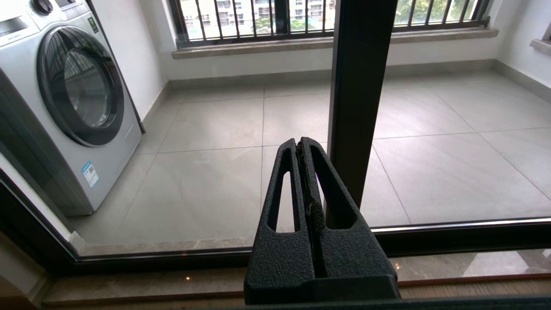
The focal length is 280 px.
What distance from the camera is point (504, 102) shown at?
164.6 cm

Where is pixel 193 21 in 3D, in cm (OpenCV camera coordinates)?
(-65.9, -107.0, 216.6)

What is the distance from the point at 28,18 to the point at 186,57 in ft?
4.069

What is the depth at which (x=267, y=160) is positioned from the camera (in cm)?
145.2

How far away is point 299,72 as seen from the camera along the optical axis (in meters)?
2.102

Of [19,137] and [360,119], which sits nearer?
[360,119]

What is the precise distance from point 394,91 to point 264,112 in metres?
0.869

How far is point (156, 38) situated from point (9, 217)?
1.637 metres

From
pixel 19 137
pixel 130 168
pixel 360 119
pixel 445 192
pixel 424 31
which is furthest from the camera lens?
pixel 424 31

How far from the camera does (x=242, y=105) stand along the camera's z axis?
74.33 inches

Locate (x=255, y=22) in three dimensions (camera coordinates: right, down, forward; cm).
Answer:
(-17.2, -106.2, 216.9)

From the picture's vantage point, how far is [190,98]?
2028mm

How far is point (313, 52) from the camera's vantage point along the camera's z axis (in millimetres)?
2007

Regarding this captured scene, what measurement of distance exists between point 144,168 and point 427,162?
147.3 centimetres

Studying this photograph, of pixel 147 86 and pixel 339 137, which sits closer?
pixel 339 137

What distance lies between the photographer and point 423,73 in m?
1.919

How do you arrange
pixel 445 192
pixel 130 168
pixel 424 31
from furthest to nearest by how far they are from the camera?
pixel 424 31, pixel 130 168, pixel 445 192

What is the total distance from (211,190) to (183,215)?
0.174 metres

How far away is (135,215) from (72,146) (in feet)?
1.304

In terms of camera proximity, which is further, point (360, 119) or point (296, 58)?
point (296, 58)

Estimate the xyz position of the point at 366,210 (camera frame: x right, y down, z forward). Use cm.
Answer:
(37.7, 22.7, 116.1)

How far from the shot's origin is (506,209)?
1.133 metres

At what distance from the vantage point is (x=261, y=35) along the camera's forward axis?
222.2 centimetres
